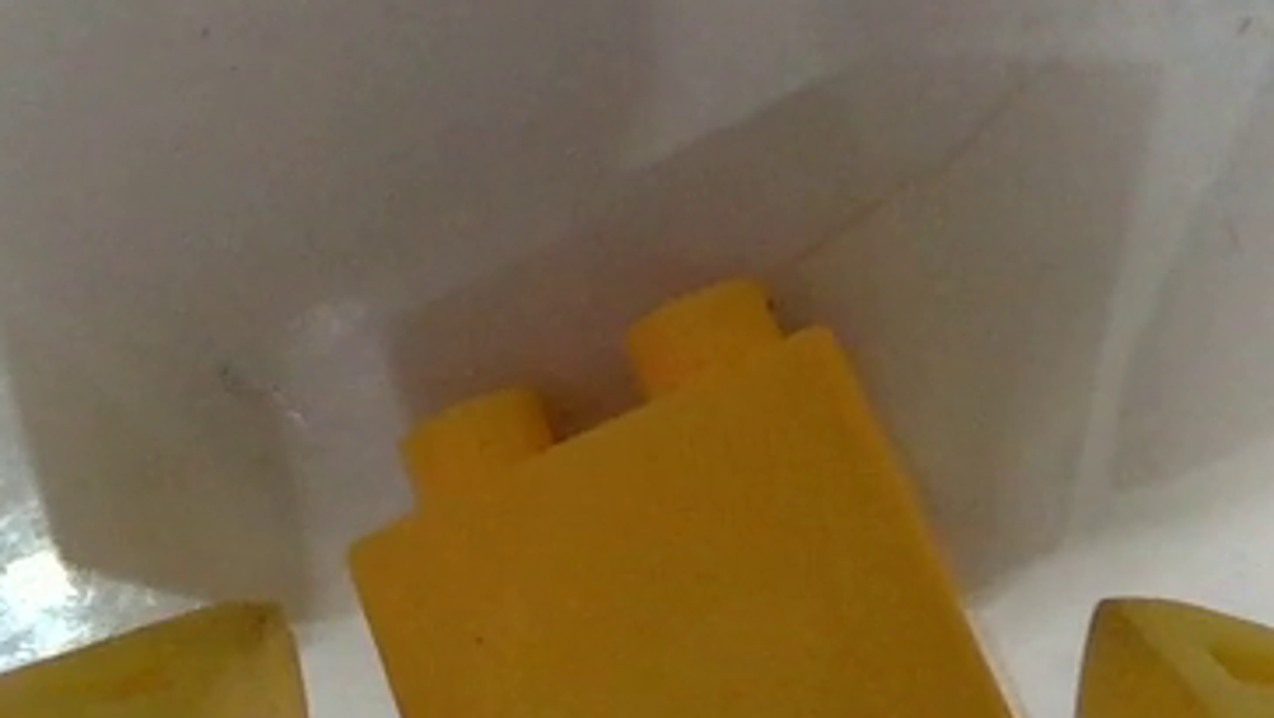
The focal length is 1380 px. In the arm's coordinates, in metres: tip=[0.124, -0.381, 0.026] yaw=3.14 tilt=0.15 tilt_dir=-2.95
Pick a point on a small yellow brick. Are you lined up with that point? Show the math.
Small yellow brick: pixel (673, 635)
Spot straight below the gripper: (690, 671)
Error right in the image ≈ -0.003 m
Error up in the image ≈ 0.015 m
Image right, in the arm's axes = (cos(yaw), sin(yaw)) = (cos(3.14), sin(3.14)) = (-1.000, 0.002)
Image up, in the arm's axes = (-sin(yaw), cos(yaw)) = (-0.002, -1.000)
Move = error right × image right + error up × image up = -0.003 × (-1.000, 0.002) + 0.015 × (-0.002, -1.000) = (0.003, -0.015) m
New position = tip + move = (0.124, -0.381) + (0.003, -0.015) = (0.127, -0.396) m
Distance to move = √(0.003² + (-0.015)²) = 0.015 m
Lined up (within 0.02 m)? 0.015 < 0.02, so yes
